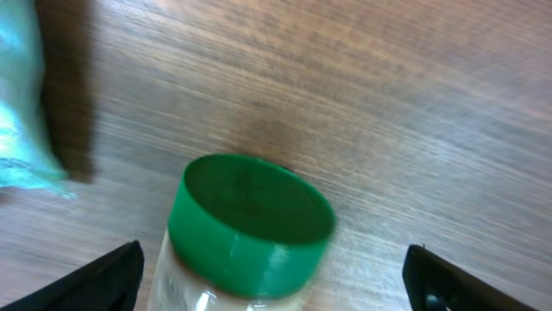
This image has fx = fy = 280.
To aim directly at the pale teal plastic packet, the end effector must shift, in its own camera frame, up.
With respect to the fingers, the pale teal plastic packet is located on the left.
The pale teal plastic packet has a depth from the camera of 5.0 in.
